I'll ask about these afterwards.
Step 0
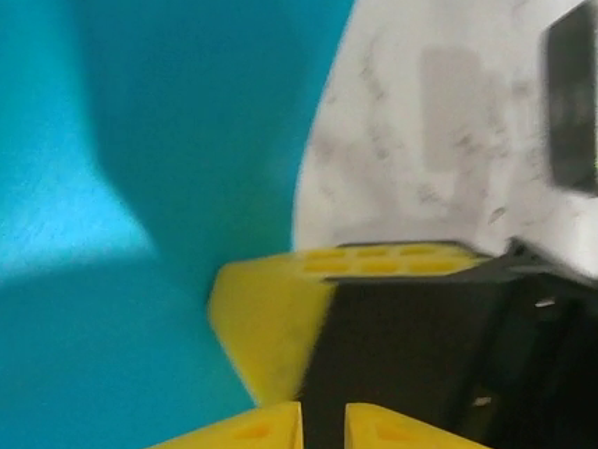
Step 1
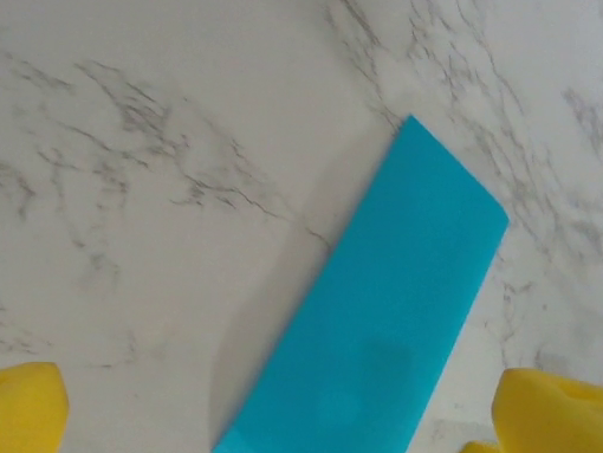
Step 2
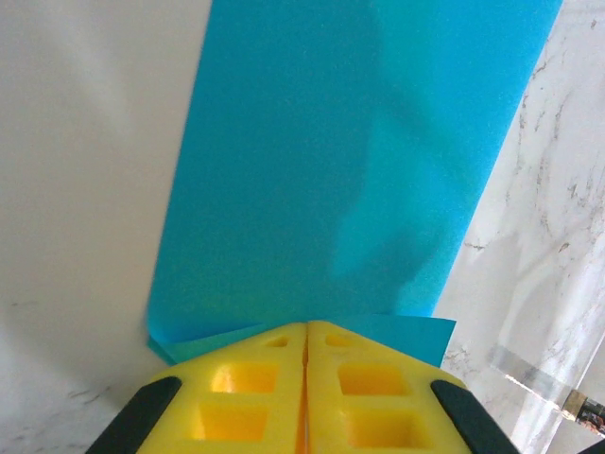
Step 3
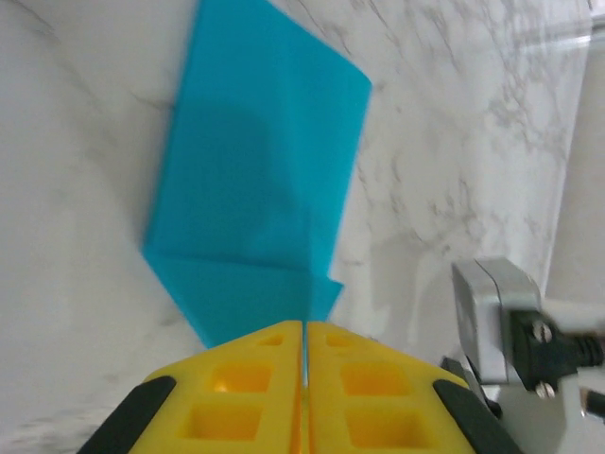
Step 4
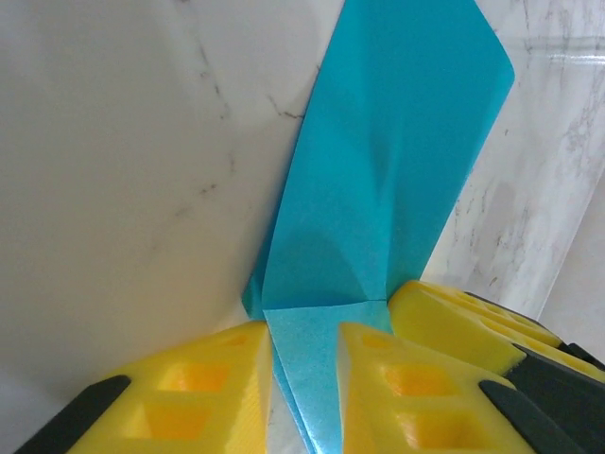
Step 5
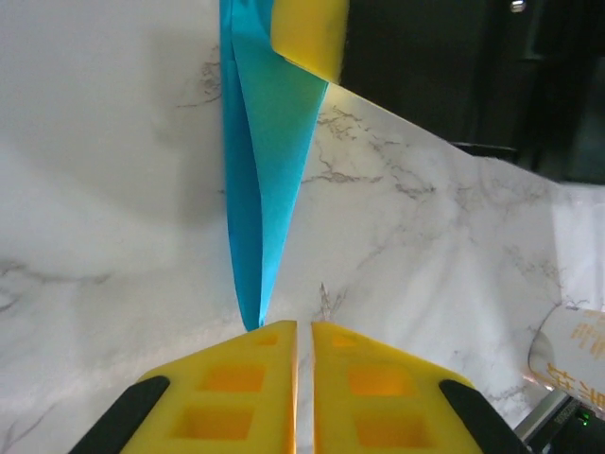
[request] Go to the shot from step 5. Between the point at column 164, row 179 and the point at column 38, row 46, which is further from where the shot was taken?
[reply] point at column 164, row 179
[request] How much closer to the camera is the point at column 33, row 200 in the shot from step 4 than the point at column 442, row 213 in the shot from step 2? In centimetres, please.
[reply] 6.2
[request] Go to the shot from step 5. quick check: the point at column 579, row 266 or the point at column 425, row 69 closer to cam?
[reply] point at column 425, row 69
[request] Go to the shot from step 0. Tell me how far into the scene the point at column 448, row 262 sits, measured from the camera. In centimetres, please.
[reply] 12.5
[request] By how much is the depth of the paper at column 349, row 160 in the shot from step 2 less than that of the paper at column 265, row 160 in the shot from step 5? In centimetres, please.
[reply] 3.7
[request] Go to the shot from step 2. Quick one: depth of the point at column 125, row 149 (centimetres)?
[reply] 5.3
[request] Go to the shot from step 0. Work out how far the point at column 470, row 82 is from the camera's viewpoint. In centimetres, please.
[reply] 21.7
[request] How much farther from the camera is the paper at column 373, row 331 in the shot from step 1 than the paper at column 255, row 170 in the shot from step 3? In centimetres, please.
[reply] 8.6
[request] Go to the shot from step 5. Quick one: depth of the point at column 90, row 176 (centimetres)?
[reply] 9.9
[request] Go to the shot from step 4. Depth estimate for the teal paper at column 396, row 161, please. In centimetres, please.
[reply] 11.5
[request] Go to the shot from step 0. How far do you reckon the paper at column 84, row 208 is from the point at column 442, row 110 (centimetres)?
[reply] 13.8
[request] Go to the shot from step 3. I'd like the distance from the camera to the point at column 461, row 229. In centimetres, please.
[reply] 31.0
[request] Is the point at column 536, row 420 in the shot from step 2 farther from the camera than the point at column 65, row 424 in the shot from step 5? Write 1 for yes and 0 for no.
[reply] 1
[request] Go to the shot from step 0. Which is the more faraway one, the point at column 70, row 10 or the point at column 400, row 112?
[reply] point at column 400, row 112
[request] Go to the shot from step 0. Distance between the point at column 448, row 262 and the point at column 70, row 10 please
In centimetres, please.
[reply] 9.6
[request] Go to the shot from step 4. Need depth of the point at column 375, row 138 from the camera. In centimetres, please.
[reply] 10.4
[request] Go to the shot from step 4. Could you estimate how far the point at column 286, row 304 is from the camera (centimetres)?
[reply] 9.9
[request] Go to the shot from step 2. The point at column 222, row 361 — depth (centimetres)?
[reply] 6.9
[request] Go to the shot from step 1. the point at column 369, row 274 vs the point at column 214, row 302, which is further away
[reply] point at column 369, row 274
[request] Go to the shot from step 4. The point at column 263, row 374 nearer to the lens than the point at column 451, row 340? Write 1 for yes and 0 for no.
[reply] 1
